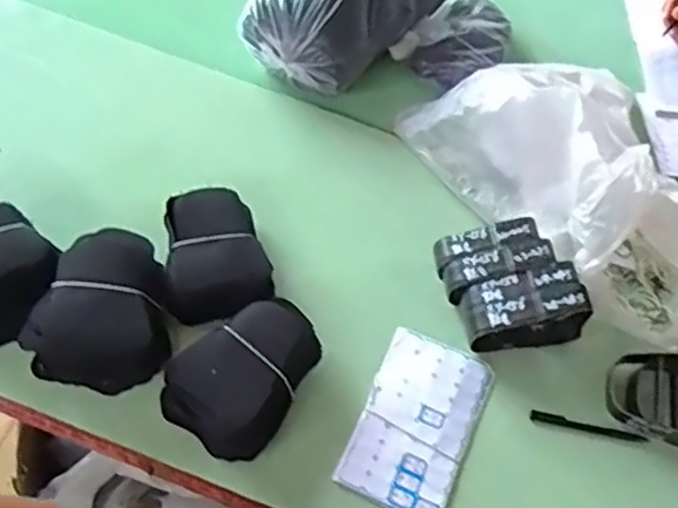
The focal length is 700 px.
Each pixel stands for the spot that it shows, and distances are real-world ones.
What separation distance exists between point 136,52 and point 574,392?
0.724 metres

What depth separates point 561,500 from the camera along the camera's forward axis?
2.548 ft

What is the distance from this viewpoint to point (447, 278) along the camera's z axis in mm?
838

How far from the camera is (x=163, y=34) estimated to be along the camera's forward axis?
1.088 meters

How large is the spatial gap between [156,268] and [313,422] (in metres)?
0.277

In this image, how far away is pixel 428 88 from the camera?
1.011m

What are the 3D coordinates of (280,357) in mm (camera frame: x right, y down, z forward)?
(-64, 113, 761)

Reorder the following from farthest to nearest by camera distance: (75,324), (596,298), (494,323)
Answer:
(596,298), (494,323), (75,324)

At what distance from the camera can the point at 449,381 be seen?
815mm

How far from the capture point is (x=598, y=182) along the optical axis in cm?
77.5

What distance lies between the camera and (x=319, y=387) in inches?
34.81

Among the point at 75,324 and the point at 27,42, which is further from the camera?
the point at 27,42

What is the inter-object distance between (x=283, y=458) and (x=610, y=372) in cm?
40.9

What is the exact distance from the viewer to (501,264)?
81.6cm

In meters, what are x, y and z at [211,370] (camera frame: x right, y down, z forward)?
(-0.134, 0.122, 0.727)

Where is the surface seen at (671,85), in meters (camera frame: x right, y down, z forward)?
(0.503, -0.255, 1.073)

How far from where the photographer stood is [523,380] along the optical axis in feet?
2.720

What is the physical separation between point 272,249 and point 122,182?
0.212 metres

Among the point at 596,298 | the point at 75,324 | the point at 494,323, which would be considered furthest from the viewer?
the point at 596,298

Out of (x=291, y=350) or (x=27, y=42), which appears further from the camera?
(x=27, y=42)

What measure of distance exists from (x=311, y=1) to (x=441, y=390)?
521mm

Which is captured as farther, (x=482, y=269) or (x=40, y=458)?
(x=40, y=458)

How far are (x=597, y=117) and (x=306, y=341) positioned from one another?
1.526 feet
